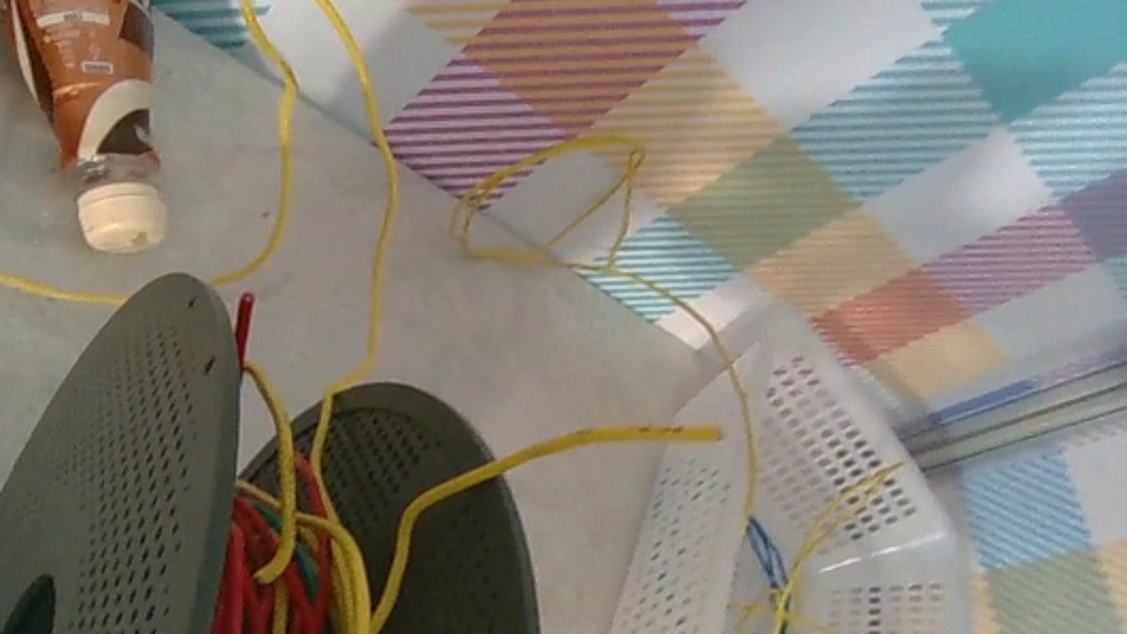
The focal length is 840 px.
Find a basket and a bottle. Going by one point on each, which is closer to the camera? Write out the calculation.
Basket: at (690, 562), depth ~ 42.7 cm
Bottle: at (73, 52), depth ~ 31.6 cm
Compare the depths: 31.6 < 42.7
Closer: bottle
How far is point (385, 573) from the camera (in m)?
0.188
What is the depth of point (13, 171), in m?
0.328
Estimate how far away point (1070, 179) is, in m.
0.510
